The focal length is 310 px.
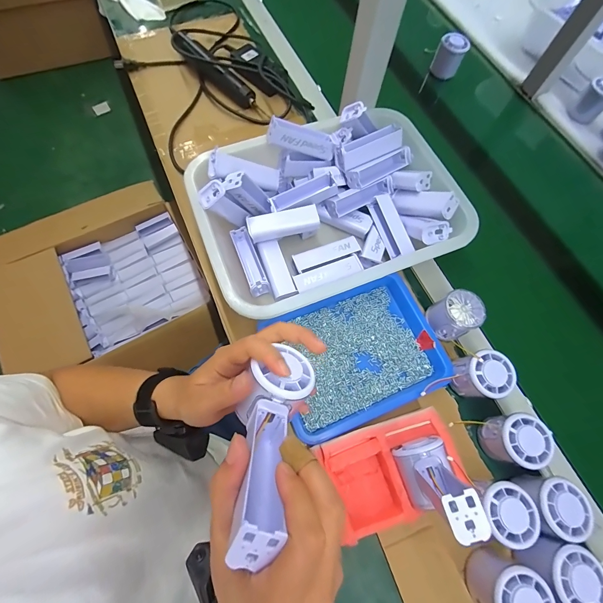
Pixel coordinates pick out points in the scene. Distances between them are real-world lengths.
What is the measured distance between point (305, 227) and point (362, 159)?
13.5 centimetres

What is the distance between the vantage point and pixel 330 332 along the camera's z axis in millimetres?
436

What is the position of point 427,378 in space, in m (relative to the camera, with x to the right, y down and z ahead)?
(0.168, 0.103, 0.416)

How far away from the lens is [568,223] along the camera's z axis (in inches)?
30.52

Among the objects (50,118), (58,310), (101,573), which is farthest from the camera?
(50,118)

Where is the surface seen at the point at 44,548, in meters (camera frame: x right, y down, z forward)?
(-0.162, 0.155, 0.197)

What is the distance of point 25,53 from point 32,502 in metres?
2.163

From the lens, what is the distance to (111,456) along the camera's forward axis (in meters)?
0.286

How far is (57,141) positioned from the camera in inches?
64.16

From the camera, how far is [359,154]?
1.498 ft

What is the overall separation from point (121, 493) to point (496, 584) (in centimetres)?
35.8

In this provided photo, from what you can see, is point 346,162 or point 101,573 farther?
point 346,162

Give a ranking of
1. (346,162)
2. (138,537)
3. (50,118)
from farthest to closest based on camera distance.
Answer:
(50,118) → (346,162) → (138,537)

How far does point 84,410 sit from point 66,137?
1893 mm

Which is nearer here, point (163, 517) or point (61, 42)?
point (163, 517)

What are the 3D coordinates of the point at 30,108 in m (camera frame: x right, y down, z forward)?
(-1.446, -1.029, 1.669)

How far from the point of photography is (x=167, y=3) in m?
0.688

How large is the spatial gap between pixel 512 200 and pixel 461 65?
35.6 cm

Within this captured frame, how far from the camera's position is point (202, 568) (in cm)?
24.9

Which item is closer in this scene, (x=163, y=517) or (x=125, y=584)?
(x=125, y=584)

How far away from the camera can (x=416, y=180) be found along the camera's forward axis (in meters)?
0.451

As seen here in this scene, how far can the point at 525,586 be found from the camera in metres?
0.294

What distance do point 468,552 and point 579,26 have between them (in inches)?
32.48
